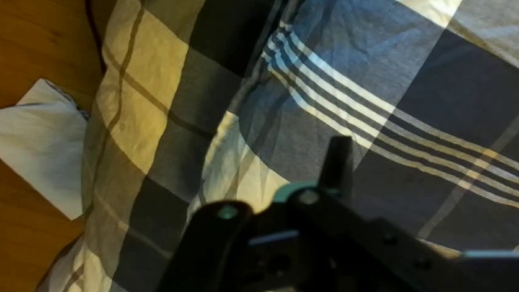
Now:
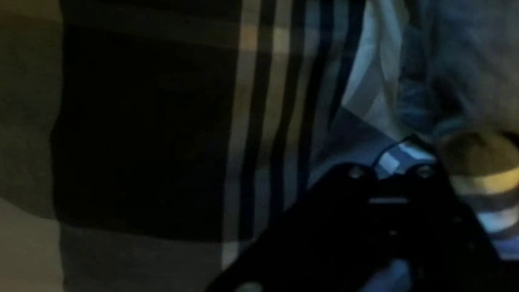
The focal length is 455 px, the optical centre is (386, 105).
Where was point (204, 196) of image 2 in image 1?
[243, 56]
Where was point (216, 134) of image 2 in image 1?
[255, 35]
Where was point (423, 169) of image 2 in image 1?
on the gripper
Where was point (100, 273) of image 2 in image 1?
[195, 70]
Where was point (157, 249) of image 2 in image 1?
[220, 69]
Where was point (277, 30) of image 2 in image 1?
[288, 5]
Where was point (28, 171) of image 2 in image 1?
[182, 21]
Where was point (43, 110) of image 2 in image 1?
[195, 2]
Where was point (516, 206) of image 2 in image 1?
moved
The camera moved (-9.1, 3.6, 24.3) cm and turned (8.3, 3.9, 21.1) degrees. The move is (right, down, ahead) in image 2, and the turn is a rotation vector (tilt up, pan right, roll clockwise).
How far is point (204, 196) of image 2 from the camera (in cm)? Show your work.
Match in image 1: (243, 56)
Lens distortion: small
Corrected for the turn = (243, 56) rotated by (-8.3, -3.9, -21.1) degrees = (212, 182)
Parallax in y = 182 − 196 = -14 px
Pixels from centre = 182 − 105 = 77 px
Depth = (focal length × move down − pixels from centre × move ahead) / parallax = (455 × 3.6 − 77 × 24.3) / (-14) = (1638 − 1871.1) / (-14) = -233.1 / (-14) = 16.6 cm
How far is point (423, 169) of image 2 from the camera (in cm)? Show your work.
Match in image 1: it moves with the camera, so can't triangulate
Estimated depth ≈ 12.6 cm
